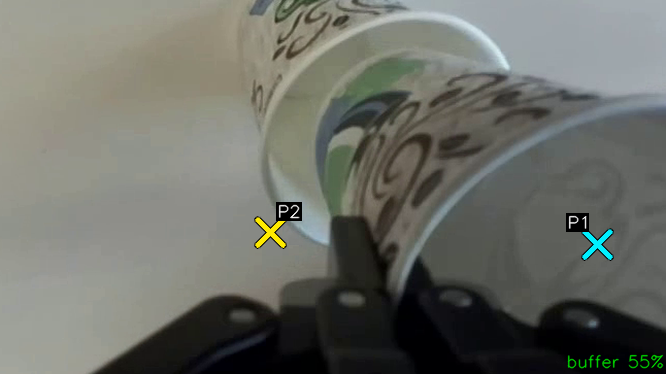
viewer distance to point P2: 39.9 centimeters.
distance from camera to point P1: 19.3 centimeters.
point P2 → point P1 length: 22.8 centimeters.
